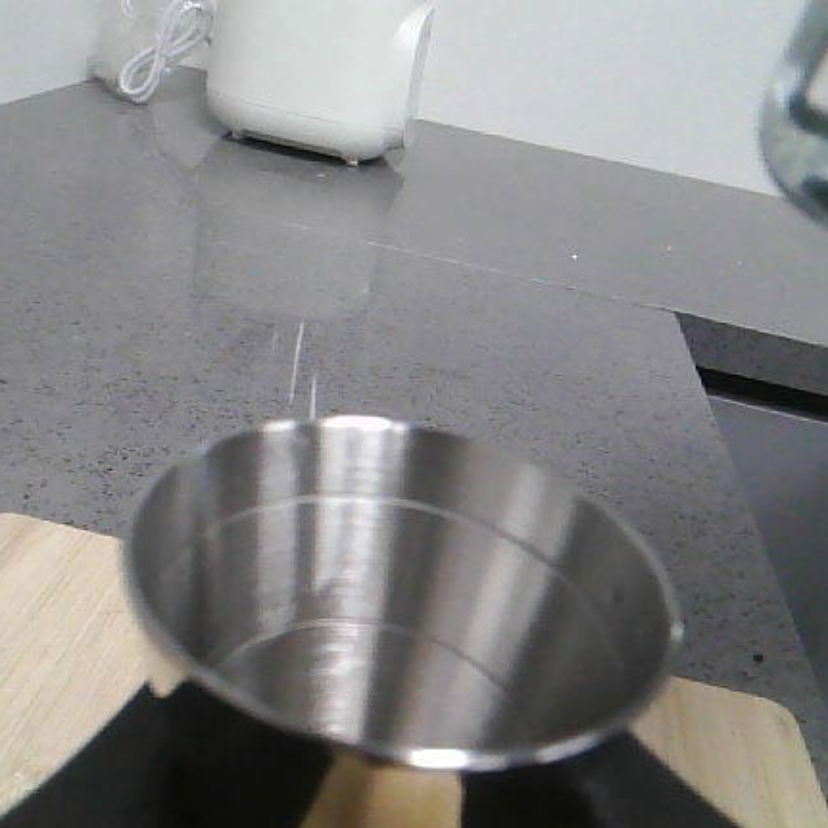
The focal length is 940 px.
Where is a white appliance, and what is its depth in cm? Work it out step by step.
Pixel: (317, 75)
Edge pixels: (208, 81), (419, 81)
Size in pixels = 419 - 208 = 211 px
Real size ≈ 20.2 cm
Distance from the camera = focal length · real size / size in pixels = 940 · 20.2 / 211 = 90.0 cm
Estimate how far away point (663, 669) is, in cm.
10.3
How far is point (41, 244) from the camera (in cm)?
60.5
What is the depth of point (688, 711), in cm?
30.3
